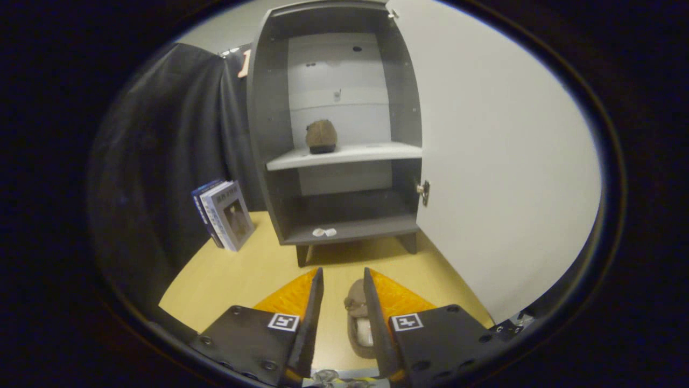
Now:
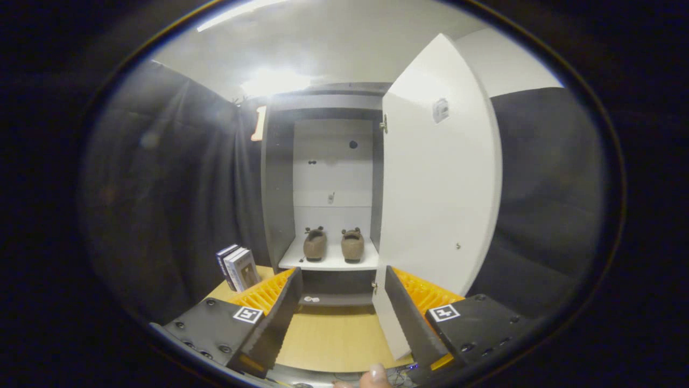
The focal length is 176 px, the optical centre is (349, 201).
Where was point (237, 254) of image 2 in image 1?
[218, 188]
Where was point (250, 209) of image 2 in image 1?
[238, 144]
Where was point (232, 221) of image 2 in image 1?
[219, 163]
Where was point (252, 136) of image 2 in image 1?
[239, 73]
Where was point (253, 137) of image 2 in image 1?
[240, 74]
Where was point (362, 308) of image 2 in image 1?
[399, 243]
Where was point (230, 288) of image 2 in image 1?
[216, 245]
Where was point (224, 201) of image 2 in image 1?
[209, 142]
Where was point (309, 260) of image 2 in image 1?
[315, 153]
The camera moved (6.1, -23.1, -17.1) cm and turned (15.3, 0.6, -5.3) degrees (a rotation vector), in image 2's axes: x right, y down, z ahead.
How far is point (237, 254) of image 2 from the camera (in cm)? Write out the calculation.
Match in image 1: (218, 188)
Lens distortion: too large to triangulate
Depth: about 63.0 cm
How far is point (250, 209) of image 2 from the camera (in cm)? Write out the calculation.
Match in image 1: (238, 144)
Lens distortion: too large to triangulate
Depth: about 93.5 cm
